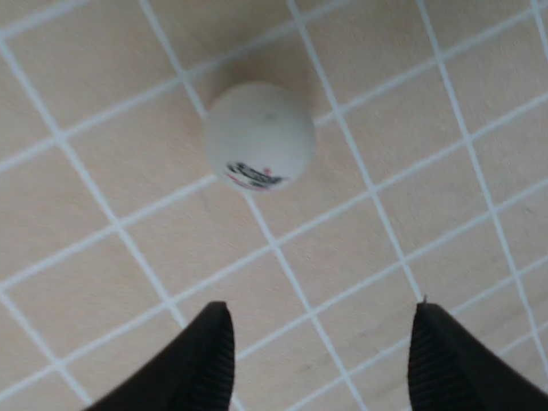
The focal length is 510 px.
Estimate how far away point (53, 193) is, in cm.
19.1
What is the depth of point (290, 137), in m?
0.171
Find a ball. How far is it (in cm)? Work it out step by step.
Position in the image: (258, 140)
Endpoints: (203, 137), (314, 137)
Span in the image = 314 - 203 = 111 px
Actual span ≈ 3.8 cm
Depth = focal length * actual span / span in the image = 510 * 3.8 / 111 = 17.5 cm
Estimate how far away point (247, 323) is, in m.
0.225
